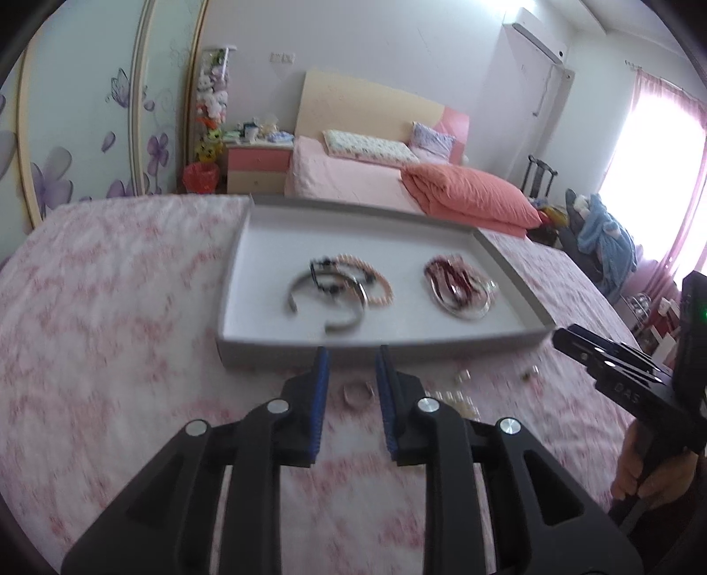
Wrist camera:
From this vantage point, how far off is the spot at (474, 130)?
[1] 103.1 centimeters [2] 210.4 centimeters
2
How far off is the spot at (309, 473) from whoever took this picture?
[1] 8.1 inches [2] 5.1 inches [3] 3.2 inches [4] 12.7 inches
2
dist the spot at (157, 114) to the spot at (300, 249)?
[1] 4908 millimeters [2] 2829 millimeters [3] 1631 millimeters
3
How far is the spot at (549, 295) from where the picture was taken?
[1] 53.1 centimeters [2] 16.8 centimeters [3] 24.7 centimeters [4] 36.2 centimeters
4
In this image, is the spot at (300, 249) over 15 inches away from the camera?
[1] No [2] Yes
1
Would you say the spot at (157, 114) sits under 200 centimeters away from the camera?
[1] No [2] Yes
2
